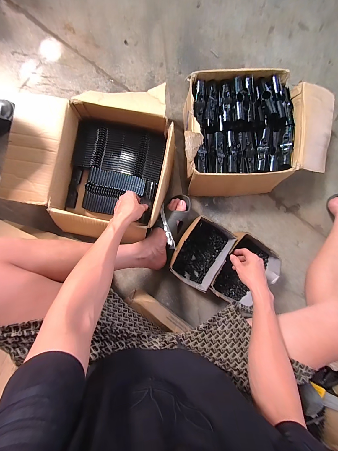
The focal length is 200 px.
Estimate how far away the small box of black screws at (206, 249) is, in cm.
66.2
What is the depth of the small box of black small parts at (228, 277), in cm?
65.2
